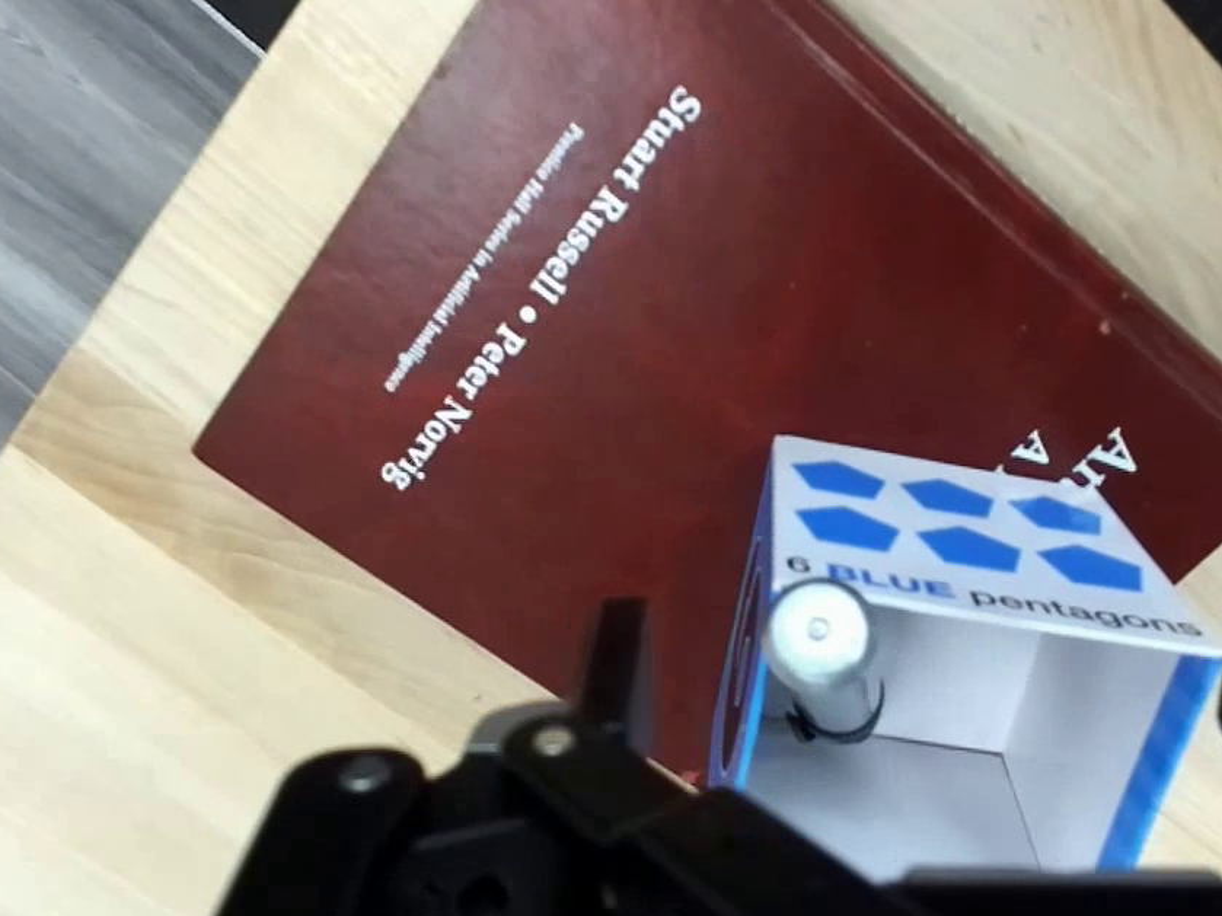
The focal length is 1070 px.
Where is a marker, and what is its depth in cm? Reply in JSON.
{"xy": [822, 656], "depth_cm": 18.4}
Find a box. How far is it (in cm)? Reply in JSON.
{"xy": [967, 546], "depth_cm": 23.9}
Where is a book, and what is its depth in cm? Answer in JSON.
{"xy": [677, 319], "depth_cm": 27.9}
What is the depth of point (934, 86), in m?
0.29
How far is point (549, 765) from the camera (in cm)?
11.0
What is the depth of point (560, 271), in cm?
27.5
